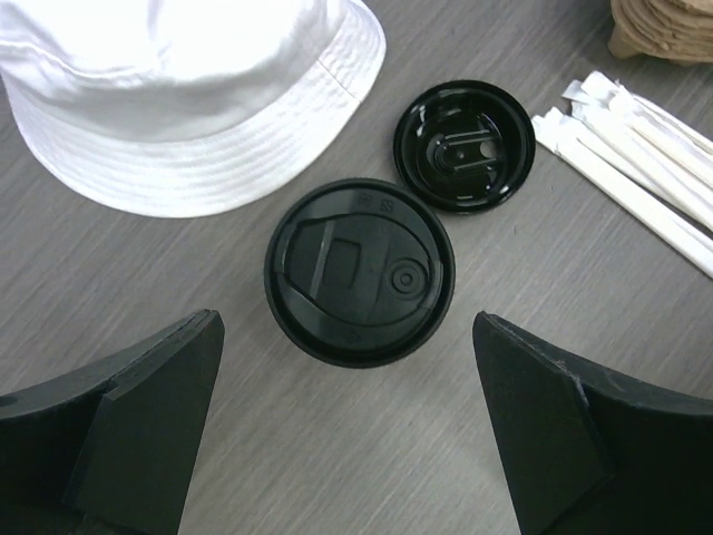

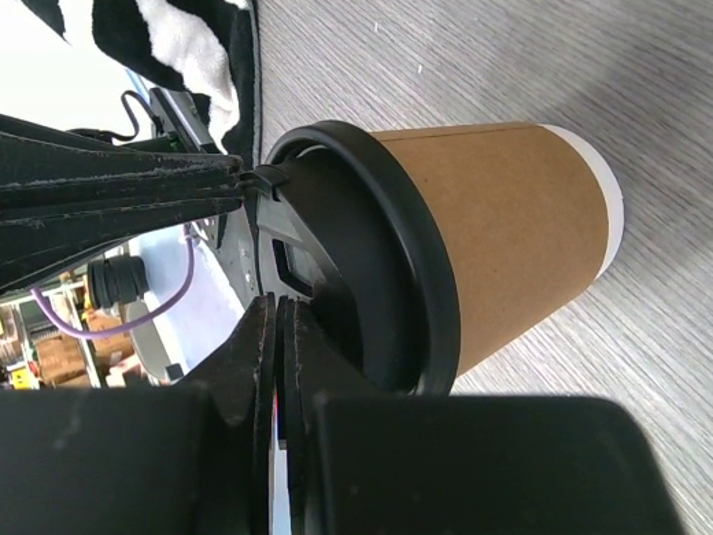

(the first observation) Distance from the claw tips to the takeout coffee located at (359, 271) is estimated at 45 millimeters.
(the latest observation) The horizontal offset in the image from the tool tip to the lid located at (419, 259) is 30 millimeters to the right.
